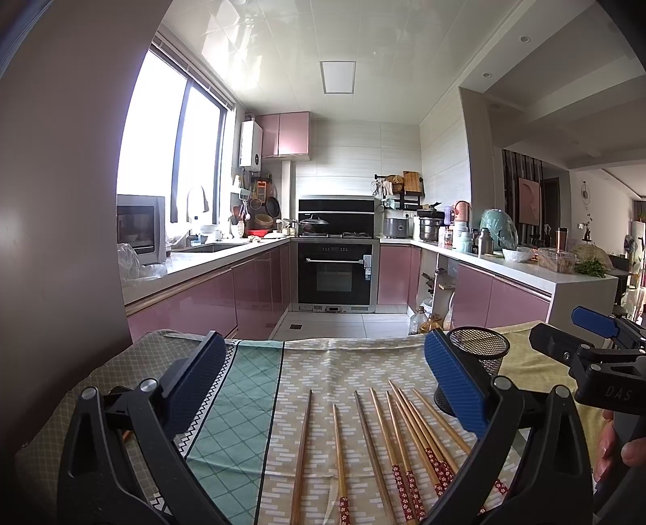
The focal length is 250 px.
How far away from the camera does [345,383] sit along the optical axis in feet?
1.09

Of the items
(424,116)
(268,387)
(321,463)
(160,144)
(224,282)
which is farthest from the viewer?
(424,116)

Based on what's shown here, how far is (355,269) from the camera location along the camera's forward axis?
2476 mm

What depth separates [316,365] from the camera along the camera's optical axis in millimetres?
375

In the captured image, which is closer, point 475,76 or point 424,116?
point 475,76

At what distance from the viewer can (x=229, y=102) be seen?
77.66 inches

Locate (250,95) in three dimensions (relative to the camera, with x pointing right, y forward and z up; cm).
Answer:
(-74.1, 202.3, 168.3)

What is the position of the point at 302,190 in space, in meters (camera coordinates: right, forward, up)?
(-0.267, 2.915, 0.866)

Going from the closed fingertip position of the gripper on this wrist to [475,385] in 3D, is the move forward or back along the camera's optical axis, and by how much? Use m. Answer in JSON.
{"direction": "back", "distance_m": 0.066}

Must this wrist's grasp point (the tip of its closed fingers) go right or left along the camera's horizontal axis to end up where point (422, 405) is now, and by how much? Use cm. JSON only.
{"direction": "right", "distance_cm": 13.0}

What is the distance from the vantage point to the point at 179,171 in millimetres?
1571

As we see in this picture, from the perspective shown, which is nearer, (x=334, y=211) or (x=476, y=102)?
(x=476, y=102)

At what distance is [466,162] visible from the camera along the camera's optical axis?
1.65 metres

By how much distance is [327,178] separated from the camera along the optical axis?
287.7cm

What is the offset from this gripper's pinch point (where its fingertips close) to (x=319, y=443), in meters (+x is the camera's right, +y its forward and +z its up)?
(-0.005, 0.085, -0.161)

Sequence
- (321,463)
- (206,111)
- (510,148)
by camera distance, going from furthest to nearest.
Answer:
(510,148)
(206,111)
(321,463)

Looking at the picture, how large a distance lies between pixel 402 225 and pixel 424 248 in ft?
1.87

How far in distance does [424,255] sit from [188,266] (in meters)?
1.91

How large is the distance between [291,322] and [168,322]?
1.72 metres

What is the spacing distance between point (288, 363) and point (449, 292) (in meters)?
1.60

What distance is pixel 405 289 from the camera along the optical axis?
8.198 feet

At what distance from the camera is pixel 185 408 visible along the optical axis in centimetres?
6.6

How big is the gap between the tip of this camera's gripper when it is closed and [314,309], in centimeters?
248.4

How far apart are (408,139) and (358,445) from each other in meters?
3.24

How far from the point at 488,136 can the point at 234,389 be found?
2.32 metres

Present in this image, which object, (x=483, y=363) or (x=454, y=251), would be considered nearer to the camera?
(x=483, y=363)

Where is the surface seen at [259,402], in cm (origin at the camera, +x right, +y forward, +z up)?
(-8.4, 27.9, -18.4)
